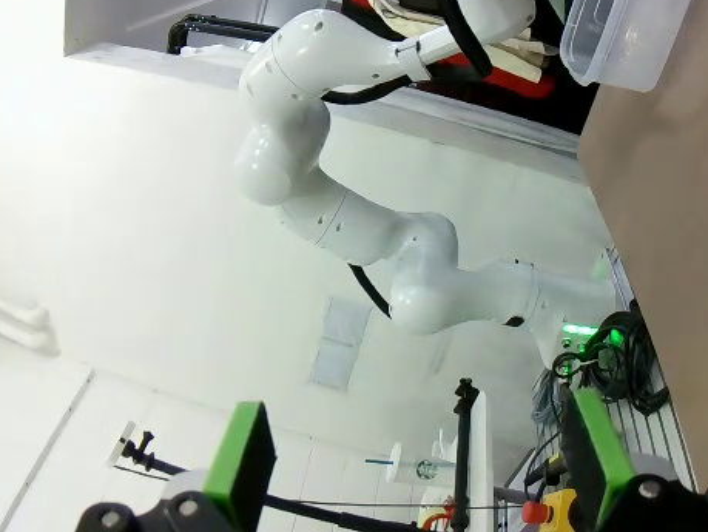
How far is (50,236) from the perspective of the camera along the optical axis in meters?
2.538

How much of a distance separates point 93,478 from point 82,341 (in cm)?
81.1

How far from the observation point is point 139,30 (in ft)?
8.192

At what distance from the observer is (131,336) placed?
2.829 m

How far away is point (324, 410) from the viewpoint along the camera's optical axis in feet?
9.322

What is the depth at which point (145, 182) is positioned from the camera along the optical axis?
2.244m

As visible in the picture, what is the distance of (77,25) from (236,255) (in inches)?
47.99

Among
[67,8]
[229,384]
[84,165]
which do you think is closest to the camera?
[67,8]

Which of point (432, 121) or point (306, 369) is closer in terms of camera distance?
point (432, 121)

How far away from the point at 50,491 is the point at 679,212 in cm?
294.1

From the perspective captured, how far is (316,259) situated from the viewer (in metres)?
2.295

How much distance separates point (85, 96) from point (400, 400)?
2016mm

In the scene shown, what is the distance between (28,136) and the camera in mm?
2218

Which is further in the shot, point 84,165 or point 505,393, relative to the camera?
point 505,393

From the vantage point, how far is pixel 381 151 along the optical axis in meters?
1.982

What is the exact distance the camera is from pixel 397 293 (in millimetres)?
907

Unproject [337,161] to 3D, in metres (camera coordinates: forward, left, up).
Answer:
(2.035, 0.066, 0.388)

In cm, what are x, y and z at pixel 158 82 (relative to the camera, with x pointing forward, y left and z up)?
(197.2, 76.6, 69.5)

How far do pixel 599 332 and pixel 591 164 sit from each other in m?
0.279

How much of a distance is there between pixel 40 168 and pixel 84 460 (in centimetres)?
149.3

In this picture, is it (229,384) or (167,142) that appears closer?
(167,142)

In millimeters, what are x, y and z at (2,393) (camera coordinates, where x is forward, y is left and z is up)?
(2732, 2062, -747)

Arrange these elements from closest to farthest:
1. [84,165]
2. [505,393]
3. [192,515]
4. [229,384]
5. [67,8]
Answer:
[192,515] < [67,8] < [84,165] < [505,393] < [229,384]
